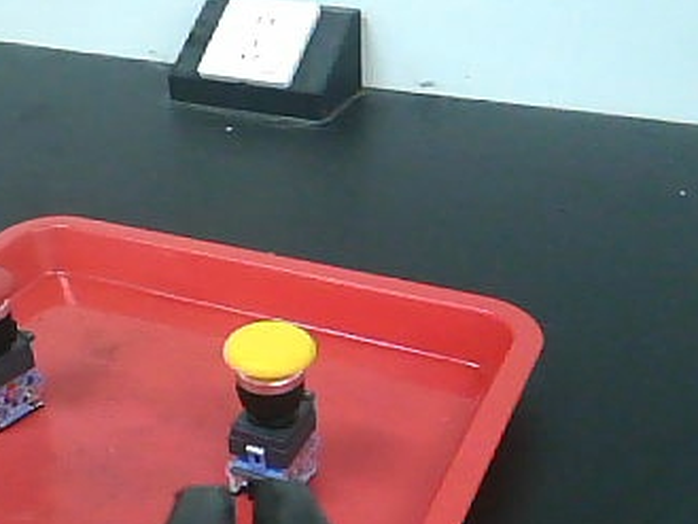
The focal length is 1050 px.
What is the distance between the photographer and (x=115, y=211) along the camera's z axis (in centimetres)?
73.0

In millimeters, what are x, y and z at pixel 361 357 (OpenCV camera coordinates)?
(7, 52, 566)

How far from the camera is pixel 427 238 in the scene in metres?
0.69

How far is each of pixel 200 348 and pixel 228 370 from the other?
0.089ft

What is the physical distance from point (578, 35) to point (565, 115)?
0.207 ft

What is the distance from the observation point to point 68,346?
574 mm

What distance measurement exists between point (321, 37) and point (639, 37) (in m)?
0.25

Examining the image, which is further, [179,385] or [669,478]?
[179,385]

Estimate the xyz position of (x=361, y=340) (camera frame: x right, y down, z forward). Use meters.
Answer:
(0.007, 0.044, 0.579)

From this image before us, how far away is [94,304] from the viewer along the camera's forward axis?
0.61 metres

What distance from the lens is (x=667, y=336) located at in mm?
590

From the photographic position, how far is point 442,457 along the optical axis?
496mm

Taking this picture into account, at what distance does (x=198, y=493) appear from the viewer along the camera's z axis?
4.26 inches

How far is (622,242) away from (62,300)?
0.35 meters

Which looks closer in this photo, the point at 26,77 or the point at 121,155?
the point at 121,155

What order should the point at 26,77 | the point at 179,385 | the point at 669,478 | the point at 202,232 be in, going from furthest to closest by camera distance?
1. the point at 26,77
2. the point at 202,232
3. the point at 179,385
4. the point at 669,478

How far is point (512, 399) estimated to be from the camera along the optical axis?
0.49 metres

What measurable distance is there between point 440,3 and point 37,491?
1.858 feet

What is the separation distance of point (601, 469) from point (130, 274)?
29.5cm

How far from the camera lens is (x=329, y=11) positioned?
2.966 feet

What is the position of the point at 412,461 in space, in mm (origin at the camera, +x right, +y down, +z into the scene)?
(30, 94, 492)

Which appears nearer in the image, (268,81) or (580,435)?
(580,435)

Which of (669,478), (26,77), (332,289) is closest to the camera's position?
(669,478)
